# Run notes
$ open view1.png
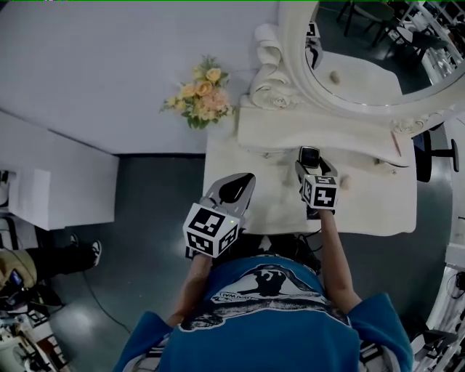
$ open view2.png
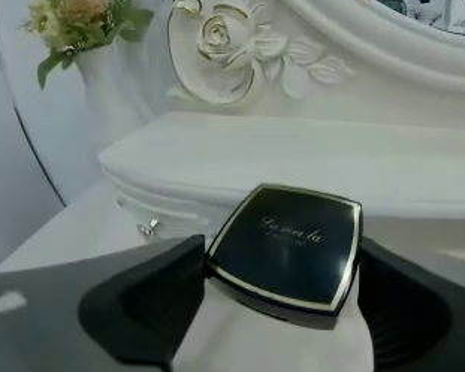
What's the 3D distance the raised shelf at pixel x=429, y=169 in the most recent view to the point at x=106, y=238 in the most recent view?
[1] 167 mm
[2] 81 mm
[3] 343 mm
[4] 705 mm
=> [3]
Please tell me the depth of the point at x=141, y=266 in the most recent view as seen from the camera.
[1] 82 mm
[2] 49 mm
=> [1]
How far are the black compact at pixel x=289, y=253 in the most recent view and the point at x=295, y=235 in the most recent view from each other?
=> 9 mm
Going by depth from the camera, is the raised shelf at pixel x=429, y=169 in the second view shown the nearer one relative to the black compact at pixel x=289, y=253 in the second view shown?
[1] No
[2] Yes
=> [1]
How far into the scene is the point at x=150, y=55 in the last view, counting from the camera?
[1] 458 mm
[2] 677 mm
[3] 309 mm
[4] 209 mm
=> [3]
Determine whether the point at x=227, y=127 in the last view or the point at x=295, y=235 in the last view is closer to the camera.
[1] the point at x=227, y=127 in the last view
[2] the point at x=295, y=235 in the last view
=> [2]
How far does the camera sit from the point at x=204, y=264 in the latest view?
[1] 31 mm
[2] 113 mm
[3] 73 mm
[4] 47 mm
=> [2]
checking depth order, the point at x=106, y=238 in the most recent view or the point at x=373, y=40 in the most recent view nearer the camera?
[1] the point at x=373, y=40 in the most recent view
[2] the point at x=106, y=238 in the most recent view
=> [1]
